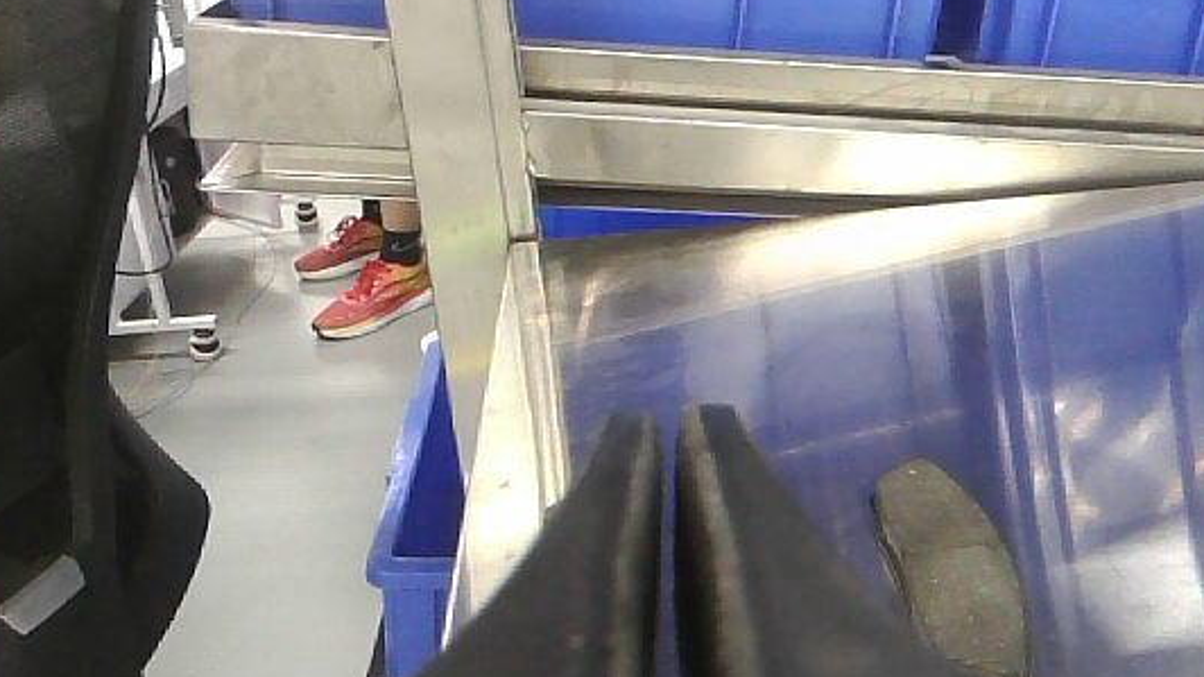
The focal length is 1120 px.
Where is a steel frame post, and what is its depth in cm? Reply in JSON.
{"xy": [456, 50], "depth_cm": 59.9}
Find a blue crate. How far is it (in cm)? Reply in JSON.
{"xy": [417, 503], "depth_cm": 88.9}
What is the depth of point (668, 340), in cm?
51.5
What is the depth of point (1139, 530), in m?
0.369
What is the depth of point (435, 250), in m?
0.637
